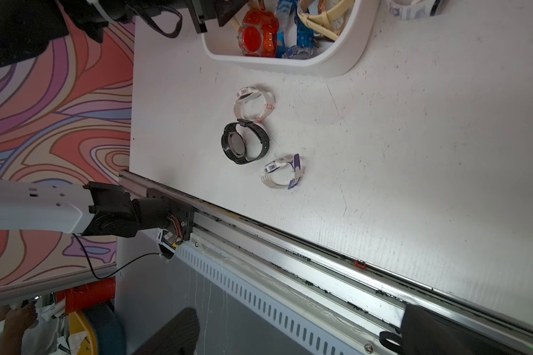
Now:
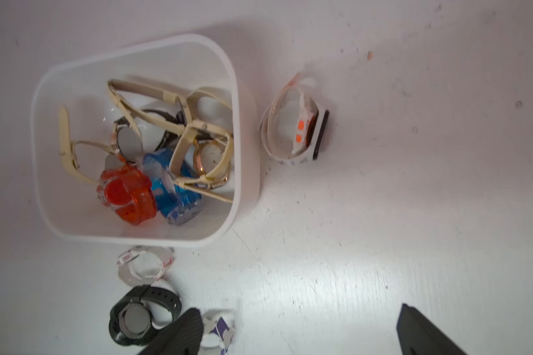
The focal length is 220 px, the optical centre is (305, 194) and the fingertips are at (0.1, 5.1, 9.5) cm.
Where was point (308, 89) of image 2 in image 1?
out of view
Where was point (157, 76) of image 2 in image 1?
out of view
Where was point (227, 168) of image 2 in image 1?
[344, 14]
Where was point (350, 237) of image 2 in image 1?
[439, 107]
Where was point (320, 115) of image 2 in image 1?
out of view
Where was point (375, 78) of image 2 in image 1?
out of view
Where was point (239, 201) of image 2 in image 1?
[346, 36]
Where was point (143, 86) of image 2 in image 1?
out of view
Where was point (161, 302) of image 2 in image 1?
[258, 134]
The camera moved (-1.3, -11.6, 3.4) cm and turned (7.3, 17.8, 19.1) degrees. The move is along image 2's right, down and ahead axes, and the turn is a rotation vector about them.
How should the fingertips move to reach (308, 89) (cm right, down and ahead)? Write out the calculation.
In image 1: out of view, so can't triangulate
Depth ≈ 22.0 cm
Right of the camera ≈ 0.3 cm
Down from the camera ≈ -9.8 cm
Offset = (right, down, depth) − fingertips = (0.3, -9.8, 22.0) − (0.1, 5.1, 9.5) = (0.2, -14.9, 12.5) cm
Is that point where the fingertips would close? no
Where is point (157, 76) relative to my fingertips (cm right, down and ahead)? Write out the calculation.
In image 1: out of view, so can't triangulate
Depth ≈ 23.0 cm
Right of the camera ≈ -15.5 cm
Down from the camera ≈ -11.5 cm
Offset = (right, down, depth) − fingertips = (-15.5, -11.5, 23.0) − (0.1, 5.1, 9.5) = (-15.6, -16.6, 13.5) cm
Is that point where the fingertips would close? no
